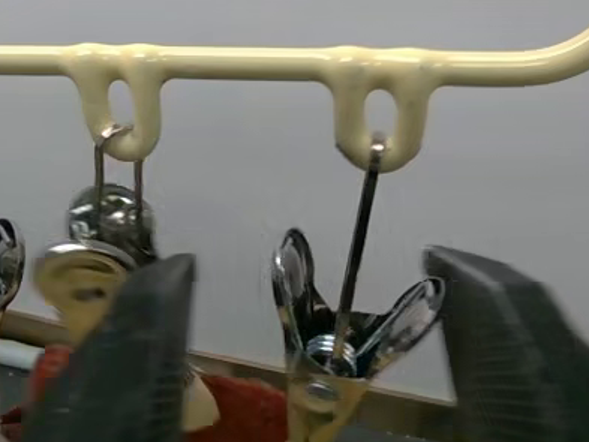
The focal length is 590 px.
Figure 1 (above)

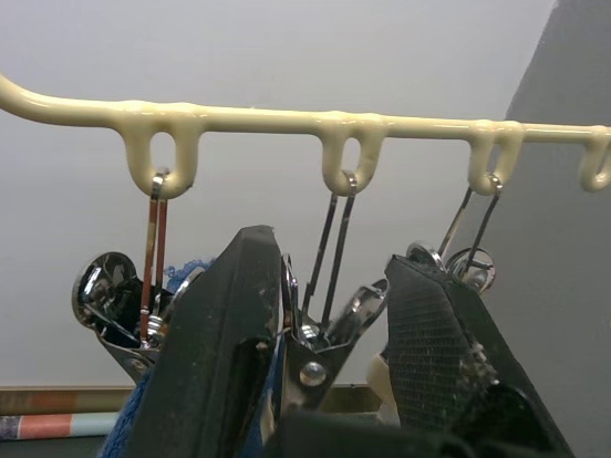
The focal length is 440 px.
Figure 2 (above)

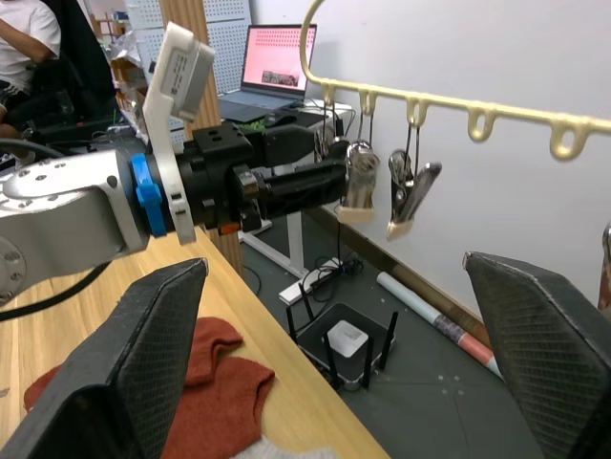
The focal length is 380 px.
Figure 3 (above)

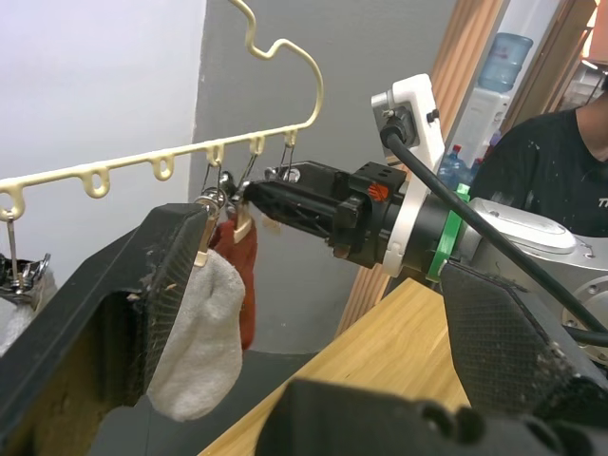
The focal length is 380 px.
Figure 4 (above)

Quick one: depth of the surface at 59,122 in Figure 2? 11 cm
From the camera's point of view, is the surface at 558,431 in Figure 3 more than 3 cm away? yes
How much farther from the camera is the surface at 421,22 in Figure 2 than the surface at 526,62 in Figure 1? 43 cm
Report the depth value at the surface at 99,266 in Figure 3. 24 cm
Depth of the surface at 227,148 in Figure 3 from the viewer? 21 cm
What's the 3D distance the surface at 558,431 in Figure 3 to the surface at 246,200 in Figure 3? 17 cm
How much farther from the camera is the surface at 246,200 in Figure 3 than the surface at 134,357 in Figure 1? 14 cm
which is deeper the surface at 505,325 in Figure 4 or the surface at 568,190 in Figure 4 the surface at 568,190 in Figure 4
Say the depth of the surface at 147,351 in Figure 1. 7 cm
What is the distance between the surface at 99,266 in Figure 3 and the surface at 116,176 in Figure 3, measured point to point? 8 cm
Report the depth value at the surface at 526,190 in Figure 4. 91 cm
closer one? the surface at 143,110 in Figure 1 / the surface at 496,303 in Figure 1 the surface at 496,303 in Figure 1
